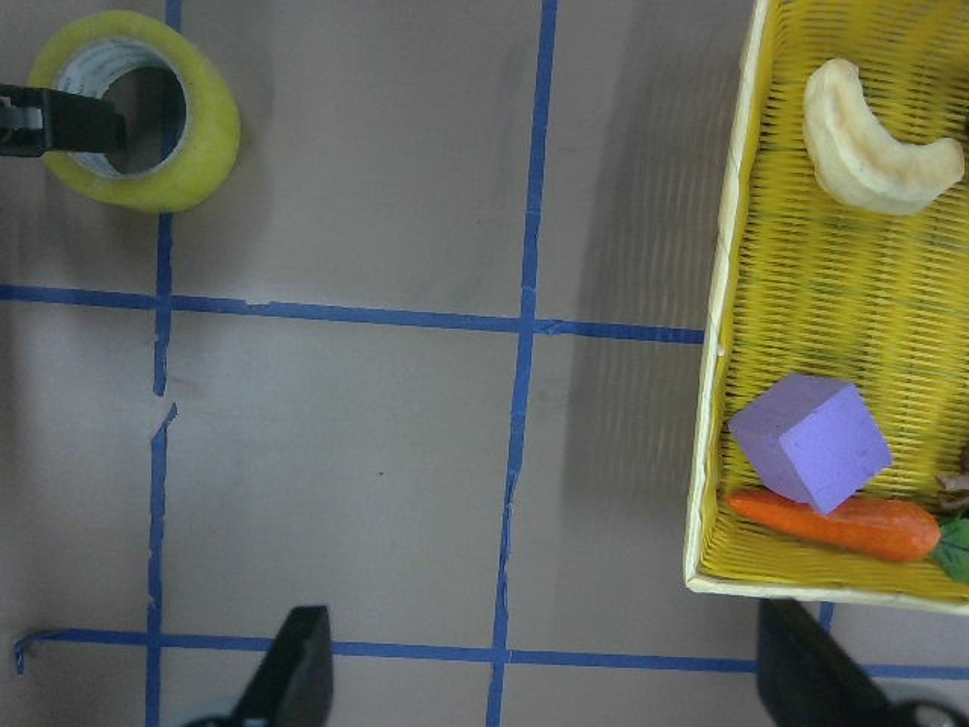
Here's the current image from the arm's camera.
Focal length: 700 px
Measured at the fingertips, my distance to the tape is 16.7 in.
